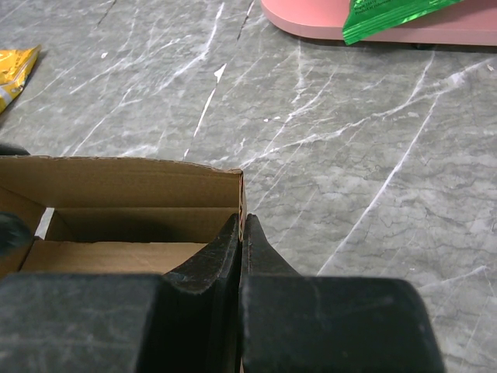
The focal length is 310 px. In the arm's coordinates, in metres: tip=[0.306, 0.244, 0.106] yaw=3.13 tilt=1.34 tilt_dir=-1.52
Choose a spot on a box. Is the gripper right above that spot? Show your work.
Box: at (130, 215)
Spot straight below the gripper: (278, 264)
Offset right in the image ≈ -0.069 m
Offset up in the image ≈ 0.011 m
Image right, in the arm's axes = (cos(yaw), sin(yaw)) = (cos(3.13), sin(3.13)) = (-1.000, 0.012)
Image up, in the arm's axes = (-sin(yaw), cos(yaw)) = (-0.012, -1.000)
Move = offset right × image right + offset up × image up = -0.069 × (-1.000, 0.012) + 0.011 × (-0.012, -1.000) = (0.069, -0.012) m
Goal = tip + move = (0.306, 0.244) + (0.069, -0.012) = (0.375, 0.232) m
Length of the move = √(0.069² + (-0.012)²) = 0.070 m
Lined up (within 0.02 m)? 0.070 ≥ 0.02, so no
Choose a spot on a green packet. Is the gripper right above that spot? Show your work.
Green packet: at (370, 15)
Spot straight below the gripper: (278, 264)
Offset right in the image ≈ 0.095 m
Offset up in the image ≈ 0.199 m
Image right, in the arm's axes = (cos(yaw), sin(yaw)) = (cos(3.13), sin(3.13)) = (-1.000, 0.012)
Image up, in the arm's axes = (-sin(yaw), cos(yaw)) = (-0.012, -1.000)
Move = offset right × image right + offset up × image up = 0.095 × (-1.000, 0.012) + 0.199 × (-0.012, -1.000) = (-0.097, -0.198) m
Goal = tip + move = (0.306, 0.244) + (-0.097, -0.198) = (0.209, 0.046) m
Length of the move = √((-0.097)² + (-0.198)²) = 0.220 m
Lined up (within 0.02 m)? 0.220 ≥ 0.02, so no
